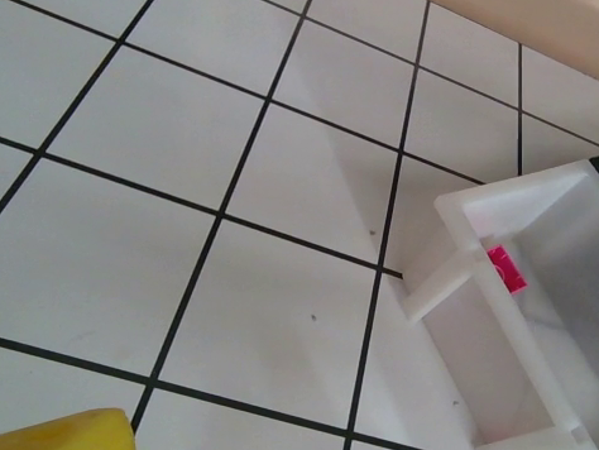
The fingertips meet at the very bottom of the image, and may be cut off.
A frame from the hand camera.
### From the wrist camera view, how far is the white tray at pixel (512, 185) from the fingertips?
202 mm

